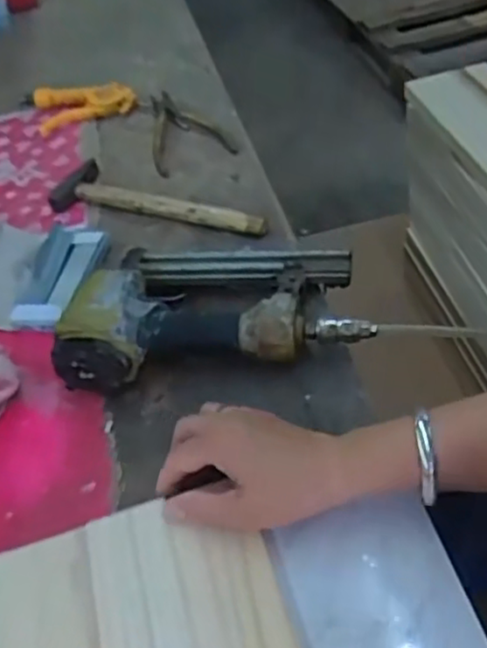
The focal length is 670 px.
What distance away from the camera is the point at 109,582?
1.442 ft

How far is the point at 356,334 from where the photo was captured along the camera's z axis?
538 millimetres

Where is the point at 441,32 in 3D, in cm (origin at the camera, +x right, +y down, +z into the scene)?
(61.3, -89.0, 208.7)

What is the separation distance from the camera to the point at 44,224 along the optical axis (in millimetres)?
770

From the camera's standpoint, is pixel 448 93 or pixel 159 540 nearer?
pixel 159 540

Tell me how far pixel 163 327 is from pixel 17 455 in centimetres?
15.6

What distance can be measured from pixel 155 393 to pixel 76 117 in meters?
0.48

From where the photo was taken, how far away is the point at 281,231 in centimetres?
69.8

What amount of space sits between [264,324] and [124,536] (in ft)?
0.62

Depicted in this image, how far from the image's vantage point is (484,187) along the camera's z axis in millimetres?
636

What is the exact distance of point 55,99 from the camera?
92.8 centimetres

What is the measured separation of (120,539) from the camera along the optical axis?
1.505 ft

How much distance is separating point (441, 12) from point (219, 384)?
2087 millimetres

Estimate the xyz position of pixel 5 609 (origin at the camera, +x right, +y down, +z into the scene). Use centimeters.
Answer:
(-15.1, 18.4, 44.1)

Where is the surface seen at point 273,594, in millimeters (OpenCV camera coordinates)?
(19, 171, 416)

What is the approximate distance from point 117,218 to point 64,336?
23.8cm

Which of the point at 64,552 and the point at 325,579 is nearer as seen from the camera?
the point at 325,579

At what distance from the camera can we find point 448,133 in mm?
686

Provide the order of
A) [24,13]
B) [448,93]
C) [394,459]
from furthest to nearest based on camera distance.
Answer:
[24,13] > [448,93] > [394,459]

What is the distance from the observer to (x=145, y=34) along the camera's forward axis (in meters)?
1.01

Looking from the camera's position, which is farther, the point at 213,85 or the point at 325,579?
the point at 213,85

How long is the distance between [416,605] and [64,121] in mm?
743

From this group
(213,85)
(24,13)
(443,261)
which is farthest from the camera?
(24,13)
